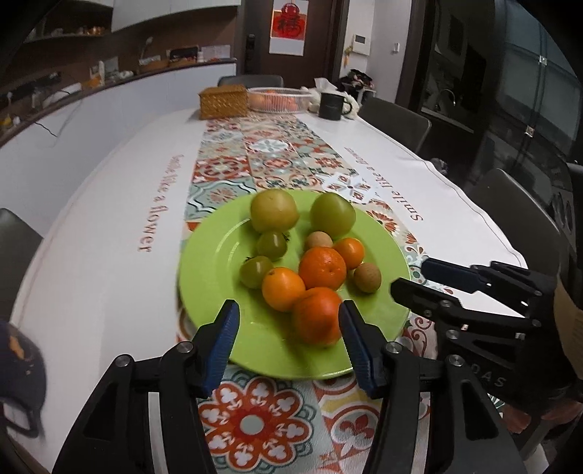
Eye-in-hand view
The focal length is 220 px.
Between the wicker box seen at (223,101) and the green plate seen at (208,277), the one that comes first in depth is the green plate.
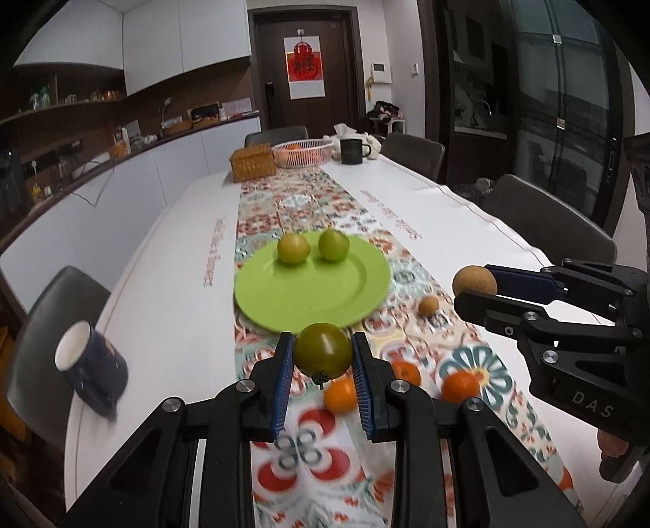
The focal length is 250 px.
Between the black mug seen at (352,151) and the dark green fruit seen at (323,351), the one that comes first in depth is the dark green fruit.
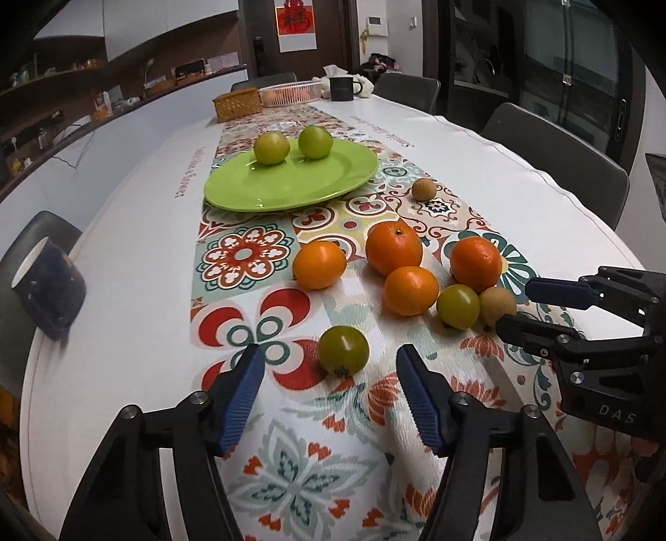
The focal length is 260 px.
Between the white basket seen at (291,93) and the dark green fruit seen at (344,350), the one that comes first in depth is the dark green fruit.
